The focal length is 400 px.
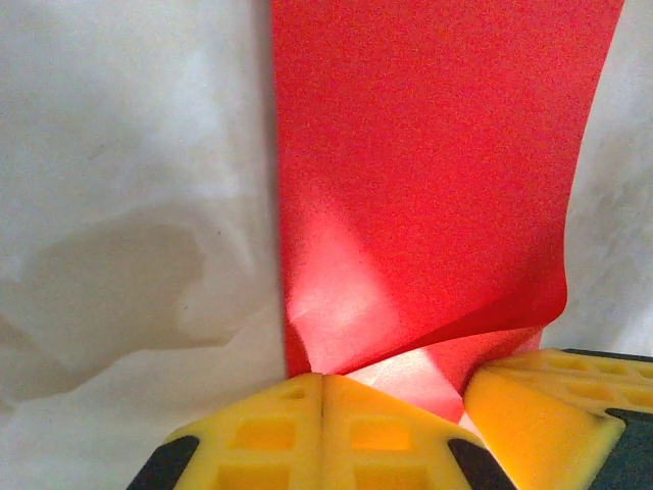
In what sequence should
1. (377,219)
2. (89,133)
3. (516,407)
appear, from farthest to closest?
(516,407) → (377,219) → (89,133)

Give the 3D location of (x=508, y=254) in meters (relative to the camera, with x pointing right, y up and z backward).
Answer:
(0.054, -0.002, -0.115)

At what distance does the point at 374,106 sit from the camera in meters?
0.08

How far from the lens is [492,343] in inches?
4.90

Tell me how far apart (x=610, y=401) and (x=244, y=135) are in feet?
0.36

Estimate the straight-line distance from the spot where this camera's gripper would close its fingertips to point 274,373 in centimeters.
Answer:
1.5

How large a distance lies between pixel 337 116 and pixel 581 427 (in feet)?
0.30

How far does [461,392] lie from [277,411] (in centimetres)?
7.6

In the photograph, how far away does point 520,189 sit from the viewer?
0.11 m

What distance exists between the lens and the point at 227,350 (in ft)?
0.26

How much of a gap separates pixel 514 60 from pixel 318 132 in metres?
0.05

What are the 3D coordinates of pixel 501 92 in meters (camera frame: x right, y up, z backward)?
(0.043, 0.037, -0.093)

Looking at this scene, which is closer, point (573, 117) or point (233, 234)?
point (233, 234)

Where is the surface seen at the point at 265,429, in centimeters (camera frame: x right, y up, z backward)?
(-1.0, -3.3, -7.2)

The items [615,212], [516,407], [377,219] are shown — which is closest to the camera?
[377,219]

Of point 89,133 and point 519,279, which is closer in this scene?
point 89,133

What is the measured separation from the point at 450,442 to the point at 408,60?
0.07 metres

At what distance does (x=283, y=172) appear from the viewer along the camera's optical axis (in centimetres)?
7.2

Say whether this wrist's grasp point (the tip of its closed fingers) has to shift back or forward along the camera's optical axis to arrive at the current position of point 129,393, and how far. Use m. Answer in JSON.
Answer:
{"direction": "back", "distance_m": 0.022}

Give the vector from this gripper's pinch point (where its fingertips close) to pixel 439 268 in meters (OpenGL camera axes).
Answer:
(0.030, 0.029, -0.009)

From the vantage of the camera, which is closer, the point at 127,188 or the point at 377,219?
the point at 127,188

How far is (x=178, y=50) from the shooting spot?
0.06 metres

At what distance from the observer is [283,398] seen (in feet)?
0.26

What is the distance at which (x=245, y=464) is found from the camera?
58 millimetres

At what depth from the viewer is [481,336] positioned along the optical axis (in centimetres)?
12.0

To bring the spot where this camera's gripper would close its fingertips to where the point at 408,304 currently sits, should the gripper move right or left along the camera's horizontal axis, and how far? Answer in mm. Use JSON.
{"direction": "right", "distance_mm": 21}

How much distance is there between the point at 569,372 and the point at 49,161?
139 mm
